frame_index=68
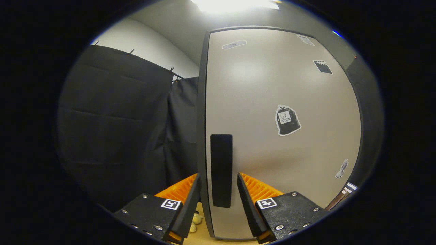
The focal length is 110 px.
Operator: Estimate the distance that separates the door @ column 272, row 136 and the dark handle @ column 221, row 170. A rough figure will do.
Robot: 4 inches.
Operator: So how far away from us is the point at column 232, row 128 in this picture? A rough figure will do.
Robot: 7 inches.
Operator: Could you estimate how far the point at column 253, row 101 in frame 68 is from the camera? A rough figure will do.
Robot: 7 inches.
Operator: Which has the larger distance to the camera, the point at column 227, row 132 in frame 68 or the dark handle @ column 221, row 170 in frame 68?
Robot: The point at column 227, row 132 in frame 68.
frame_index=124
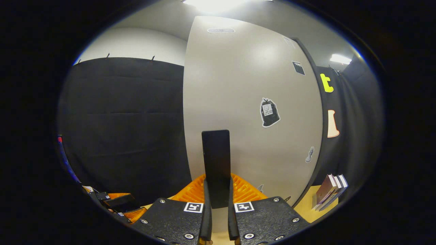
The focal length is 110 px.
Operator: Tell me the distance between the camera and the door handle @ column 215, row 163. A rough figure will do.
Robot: 4 inches.
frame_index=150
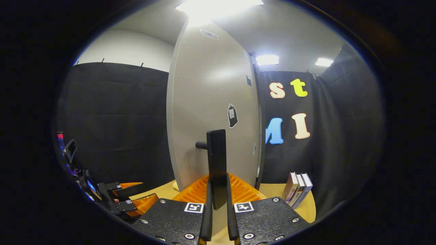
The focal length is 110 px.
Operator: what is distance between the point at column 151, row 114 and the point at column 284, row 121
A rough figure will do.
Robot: 32 inches.
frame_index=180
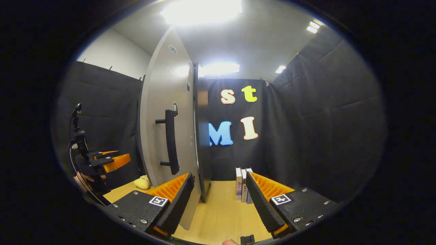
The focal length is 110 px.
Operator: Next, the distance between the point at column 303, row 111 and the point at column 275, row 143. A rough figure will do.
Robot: 6 inches.
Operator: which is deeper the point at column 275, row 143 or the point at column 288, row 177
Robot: The point at column 275, row 143.
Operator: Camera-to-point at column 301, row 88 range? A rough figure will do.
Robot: 9 inches.
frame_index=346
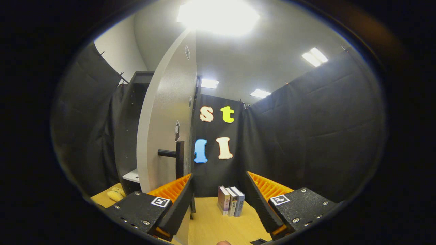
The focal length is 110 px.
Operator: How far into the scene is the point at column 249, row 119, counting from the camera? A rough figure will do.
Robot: 19 inches.
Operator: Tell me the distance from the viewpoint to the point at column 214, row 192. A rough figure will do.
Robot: 13 inches.
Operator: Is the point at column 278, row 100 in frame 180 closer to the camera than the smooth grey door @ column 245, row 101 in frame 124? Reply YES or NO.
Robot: NO.
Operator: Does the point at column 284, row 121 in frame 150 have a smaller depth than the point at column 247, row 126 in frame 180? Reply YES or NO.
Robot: YES.
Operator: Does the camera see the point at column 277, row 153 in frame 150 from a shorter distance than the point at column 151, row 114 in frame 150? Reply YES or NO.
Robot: YES.
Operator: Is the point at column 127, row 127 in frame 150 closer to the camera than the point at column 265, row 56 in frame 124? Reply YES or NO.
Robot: NO.
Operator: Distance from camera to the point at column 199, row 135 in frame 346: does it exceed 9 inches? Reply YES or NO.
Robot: YES.
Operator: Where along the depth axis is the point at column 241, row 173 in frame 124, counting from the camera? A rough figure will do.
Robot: 6 inches.
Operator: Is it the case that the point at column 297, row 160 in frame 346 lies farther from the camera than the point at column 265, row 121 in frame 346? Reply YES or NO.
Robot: NO.
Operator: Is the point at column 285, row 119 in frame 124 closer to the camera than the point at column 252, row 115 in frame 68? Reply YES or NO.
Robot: YES.
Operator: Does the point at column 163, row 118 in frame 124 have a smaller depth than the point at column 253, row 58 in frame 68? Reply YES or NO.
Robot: NO.
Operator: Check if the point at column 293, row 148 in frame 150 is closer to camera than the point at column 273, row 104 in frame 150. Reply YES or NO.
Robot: YES.
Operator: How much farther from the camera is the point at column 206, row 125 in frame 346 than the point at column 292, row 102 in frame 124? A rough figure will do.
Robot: 12 inches.
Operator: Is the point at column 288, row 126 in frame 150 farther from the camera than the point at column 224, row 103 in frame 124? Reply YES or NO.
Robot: YES.
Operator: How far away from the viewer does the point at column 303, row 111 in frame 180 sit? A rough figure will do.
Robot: 9 inches.
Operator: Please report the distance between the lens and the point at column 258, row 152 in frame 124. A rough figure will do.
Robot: 6 inches.
